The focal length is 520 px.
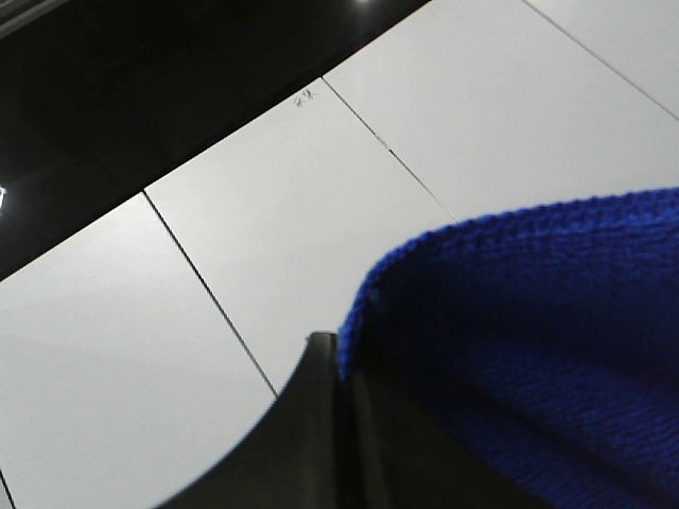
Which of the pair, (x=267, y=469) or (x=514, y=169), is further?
(x=514, y=169)

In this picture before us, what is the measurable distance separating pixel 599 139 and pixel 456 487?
3.038ft

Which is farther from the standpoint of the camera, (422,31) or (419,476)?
(422,31)

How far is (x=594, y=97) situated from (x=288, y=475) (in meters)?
0.983

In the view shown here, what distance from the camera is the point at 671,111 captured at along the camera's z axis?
875 mm

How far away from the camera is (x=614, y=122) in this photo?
87.9cm

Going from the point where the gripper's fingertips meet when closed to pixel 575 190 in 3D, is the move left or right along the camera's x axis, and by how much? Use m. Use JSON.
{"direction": "right", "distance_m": 0.378}

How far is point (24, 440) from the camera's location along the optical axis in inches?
28.75

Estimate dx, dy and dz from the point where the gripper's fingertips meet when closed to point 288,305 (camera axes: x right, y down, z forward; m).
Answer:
(-0.075, 0.082, 0.676)

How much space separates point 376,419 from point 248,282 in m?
0.753

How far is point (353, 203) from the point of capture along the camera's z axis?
865mm

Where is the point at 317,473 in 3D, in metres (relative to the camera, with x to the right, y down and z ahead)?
(-0.002, 0.030, 0.066)

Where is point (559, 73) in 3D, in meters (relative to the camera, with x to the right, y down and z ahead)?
(0.391, -0.278, 0.929)

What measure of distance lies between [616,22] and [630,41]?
0.048 m

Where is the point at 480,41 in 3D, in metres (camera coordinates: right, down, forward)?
(0.265, -0.352, 0.978)

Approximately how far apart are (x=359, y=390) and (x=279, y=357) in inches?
27.33

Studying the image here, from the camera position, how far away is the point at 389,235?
835mm

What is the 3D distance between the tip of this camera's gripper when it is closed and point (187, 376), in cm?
68.4

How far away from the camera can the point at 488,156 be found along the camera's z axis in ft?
2.882

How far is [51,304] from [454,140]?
0.701m

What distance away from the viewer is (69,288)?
0.823m

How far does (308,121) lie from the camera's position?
948 mm

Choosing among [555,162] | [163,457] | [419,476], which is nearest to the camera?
[419,476]

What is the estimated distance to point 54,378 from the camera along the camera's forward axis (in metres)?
0.765

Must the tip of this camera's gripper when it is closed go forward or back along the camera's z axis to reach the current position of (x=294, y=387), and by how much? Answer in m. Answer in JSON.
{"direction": "back", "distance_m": 0.030}

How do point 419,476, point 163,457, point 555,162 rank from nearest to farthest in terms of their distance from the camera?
point 419,476 < point 163,457 < point 555,162
